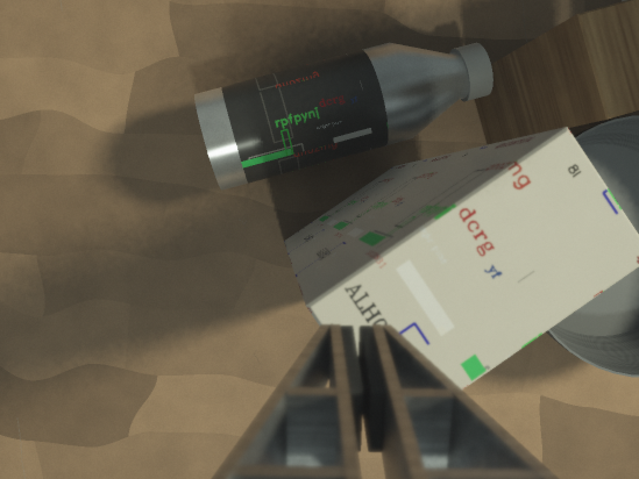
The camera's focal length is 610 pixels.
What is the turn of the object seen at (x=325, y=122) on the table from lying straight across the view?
15°
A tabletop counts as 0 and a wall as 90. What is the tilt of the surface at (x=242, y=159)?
35°
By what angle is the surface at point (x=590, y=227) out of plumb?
90°
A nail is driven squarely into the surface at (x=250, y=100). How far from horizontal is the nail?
62°
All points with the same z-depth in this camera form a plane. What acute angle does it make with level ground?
6°
